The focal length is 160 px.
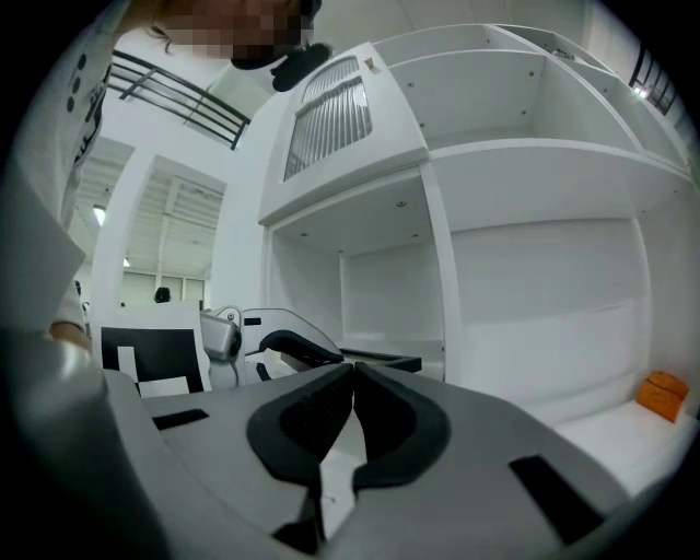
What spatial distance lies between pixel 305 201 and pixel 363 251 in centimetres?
22.5

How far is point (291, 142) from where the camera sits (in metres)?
0.286

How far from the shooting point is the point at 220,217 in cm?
132.1

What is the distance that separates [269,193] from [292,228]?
0.090 metres

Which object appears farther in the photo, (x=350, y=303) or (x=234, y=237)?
(x=234, y=237)

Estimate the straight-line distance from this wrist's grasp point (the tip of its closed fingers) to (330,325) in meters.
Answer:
0.325

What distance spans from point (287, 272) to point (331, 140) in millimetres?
251

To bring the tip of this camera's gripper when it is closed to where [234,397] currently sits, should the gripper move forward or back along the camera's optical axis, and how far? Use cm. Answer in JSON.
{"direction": "back", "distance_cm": 5.7}

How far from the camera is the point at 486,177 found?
166 mm

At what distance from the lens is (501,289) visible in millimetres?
295

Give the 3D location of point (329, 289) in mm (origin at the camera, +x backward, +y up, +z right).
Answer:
(-433, -23, -58)

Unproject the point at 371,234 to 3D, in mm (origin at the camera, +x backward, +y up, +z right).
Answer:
(-328, 94, 40)

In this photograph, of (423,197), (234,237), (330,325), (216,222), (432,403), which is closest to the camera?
(432,403)

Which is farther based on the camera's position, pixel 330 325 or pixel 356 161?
pixel 330 325

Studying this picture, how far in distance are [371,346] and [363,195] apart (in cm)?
32.4

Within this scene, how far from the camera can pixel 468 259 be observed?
0.337 m

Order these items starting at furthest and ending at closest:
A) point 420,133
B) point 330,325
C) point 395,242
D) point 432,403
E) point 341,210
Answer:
1. point 330,325
2. point 395,242
3. point 341,210
4. point 420,133
5. point 432,403

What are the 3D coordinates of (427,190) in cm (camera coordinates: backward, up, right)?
(-15.7, 9.7, 8.2)

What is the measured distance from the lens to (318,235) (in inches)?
12.72

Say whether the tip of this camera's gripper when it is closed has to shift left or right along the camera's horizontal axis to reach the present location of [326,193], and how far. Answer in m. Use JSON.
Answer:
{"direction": "left", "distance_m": 0.029}

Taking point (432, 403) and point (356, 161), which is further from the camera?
point (356, 161)

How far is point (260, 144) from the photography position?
1066 mm

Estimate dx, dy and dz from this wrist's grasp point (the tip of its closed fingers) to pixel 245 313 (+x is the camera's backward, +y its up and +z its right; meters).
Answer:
(-0.024, 0.024, -0.086)

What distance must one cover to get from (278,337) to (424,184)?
219 millimetres

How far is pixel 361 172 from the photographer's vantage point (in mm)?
185

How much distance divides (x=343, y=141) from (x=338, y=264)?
0.318 meters

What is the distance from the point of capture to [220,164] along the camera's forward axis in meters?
1.292
